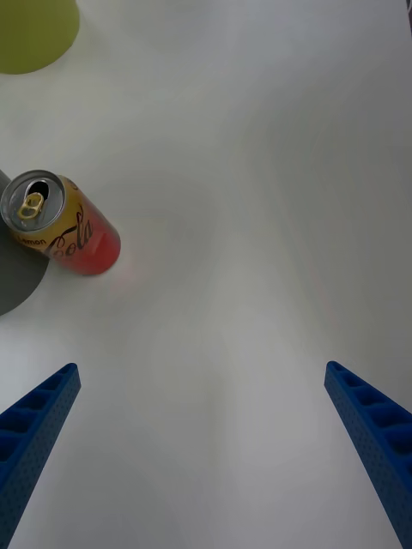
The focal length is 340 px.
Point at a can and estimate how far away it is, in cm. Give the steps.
Position in the image: (56, 218)
Edge pixels: (35, 249), (86, 198)
Size in the image = sqrt((86 - 35)^2 + (249 - 198)^2) = 72 px
Actual size: about 5.8 cm
Depth = focal length * actual size / size in the image = 340 * 5.8 / 72 = 27.4 cm
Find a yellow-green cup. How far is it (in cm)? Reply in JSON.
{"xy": [26, 35], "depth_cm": 40.6}
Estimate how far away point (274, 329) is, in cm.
34.0
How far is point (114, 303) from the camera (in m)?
0.359
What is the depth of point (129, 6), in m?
0.466
